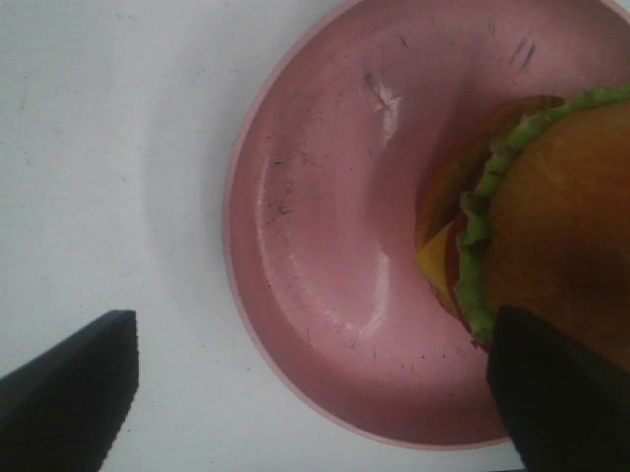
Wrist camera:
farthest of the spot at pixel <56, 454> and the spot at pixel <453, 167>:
the spot at pixel <453, 167>
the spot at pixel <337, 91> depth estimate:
8 inches
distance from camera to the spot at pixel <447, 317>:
9 inches
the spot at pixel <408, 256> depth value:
9 inches
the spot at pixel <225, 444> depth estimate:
9 inches
